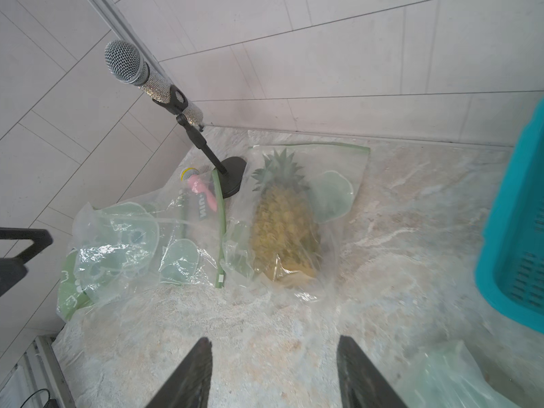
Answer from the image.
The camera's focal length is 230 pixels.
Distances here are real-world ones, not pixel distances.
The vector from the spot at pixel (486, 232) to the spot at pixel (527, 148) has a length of 10.0 centimeters.
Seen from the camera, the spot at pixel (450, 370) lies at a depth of 25.1 centimeters.
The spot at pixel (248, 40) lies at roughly 46.1 centimeters from the camera.
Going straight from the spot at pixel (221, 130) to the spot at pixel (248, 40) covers 30.1 centimeters.
